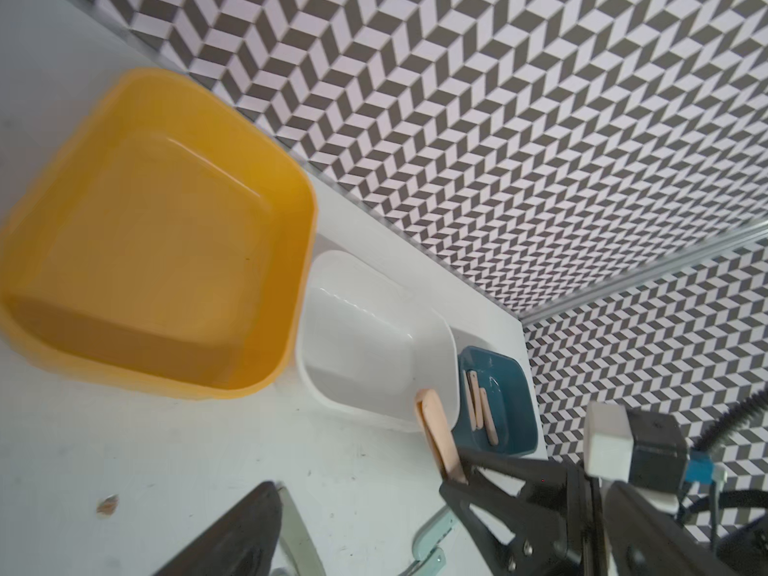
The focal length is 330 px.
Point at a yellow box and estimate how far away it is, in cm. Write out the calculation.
Location: (145, 262)
Opposite edges: (79, 377), (266, 136)
Size in pixels = √((266 − 79)² + (377 − 136)²) = 305 px
True size ≈ 24.4 cm
Distance = focal length × true size / size in pixels = 330 × 24.4 / 305 = 26.4 cm
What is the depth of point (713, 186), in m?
0.62
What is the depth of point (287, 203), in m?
0.37
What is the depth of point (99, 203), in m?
0.26
